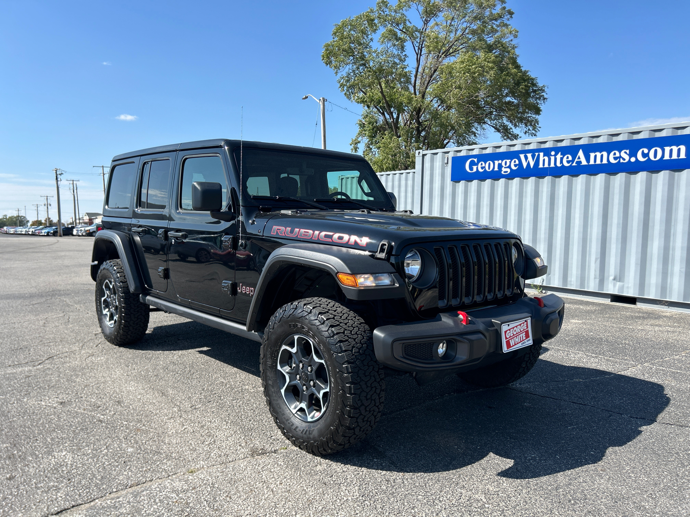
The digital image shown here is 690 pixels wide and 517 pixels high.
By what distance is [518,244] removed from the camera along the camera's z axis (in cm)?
360

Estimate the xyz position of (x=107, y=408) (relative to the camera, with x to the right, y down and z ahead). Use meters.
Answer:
(-1.68, 1.06, 3.52)

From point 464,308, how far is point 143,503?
204 centimetres

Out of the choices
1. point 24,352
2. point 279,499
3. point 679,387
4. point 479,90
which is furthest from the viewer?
point 479,90

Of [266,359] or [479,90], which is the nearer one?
[266,359]

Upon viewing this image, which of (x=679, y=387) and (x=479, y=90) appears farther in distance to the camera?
(x=479, y=90)

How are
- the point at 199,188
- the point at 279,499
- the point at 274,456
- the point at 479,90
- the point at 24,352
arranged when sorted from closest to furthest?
1. the point at 279,499
2. the point at 274,456
3. the point at 199,188
4. the point at 24,352
5. the point at 479,90

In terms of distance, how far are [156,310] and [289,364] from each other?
2.22 meters

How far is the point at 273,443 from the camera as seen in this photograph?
305cm

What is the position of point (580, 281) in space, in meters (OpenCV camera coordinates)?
(4.11, 0.41, 8.70)

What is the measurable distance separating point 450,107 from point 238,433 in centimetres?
2695

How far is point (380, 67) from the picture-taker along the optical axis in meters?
27.7

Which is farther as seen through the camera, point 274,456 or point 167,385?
point 167,385

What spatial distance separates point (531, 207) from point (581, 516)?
7624 millimetres

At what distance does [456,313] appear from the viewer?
2818mm

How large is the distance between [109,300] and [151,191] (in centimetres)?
131

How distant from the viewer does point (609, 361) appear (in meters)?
4.92

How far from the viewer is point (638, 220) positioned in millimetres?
7969

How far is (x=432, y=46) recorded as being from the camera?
2848cm

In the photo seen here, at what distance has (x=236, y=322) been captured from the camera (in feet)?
12.1

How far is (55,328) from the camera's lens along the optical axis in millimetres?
6047

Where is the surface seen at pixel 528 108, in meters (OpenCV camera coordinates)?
(10.72, -8.76, 29.03)

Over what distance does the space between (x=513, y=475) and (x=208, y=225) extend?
2.75 metres
